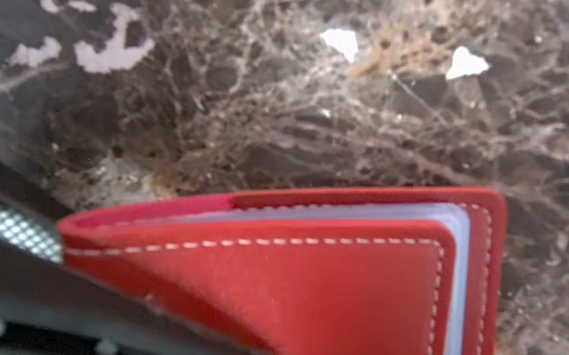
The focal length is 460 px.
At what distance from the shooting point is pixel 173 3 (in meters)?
0.119

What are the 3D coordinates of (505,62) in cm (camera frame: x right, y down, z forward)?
(4.8, -2.3, 9.6)

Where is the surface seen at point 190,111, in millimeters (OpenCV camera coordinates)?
(-22, -14, 119)

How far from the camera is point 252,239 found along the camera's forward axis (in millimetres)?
81

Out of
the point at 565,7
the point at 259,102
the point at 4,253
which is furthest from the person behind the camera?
the point at 259,102

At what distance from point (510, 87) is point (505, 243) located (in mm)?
33

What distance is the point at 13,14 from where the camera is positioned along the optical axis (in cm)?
13.2

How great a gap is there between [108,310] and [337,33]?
71mm

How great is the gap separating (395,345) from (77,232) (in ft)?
0.193

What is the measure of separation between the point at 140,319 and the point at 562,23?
0.097 metres

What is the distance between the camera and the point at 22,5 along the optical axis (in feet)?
0.431

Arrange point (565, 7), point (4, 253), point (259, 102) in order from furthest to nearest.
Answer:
1. point (259, 102)
2. point (565, 7)
3. point (4, 253)

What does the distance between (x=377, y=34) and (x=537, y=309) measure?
6.9 cm

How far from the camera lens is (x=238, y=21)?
0.114m

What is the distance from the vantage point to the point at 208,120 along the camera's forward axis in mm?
118

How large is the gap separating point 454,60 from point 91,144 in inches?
3.63

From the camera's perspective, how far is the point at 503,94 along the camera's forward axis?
0.315ft

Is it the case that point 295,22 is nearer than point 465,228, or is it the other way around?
point 465,228

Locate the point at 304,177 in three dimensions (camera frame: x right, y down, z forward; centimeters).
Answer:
(0.5, 0.1, 11.1)

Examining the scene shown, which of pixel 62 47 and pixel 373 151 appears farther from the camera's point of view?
pixel 62 47

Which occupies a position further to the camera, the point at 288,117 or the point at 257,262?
the point at 288,117

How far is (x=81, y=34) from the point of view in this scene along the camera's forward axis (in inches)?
4.99

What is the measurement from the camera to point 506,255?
9.7 centimetres
